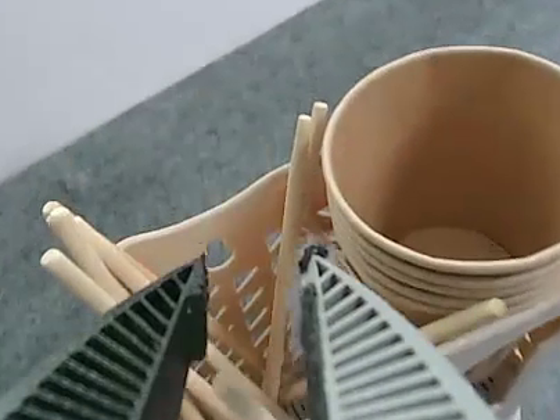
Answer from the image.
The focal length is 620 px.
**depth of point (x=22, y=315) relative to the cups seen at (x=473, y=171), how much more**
That's about 14.6cm.

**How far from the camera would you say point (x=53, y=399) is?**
8.9cm.

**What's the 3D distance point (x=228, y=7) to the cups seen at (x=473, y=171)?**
It comes to 30.1cm.

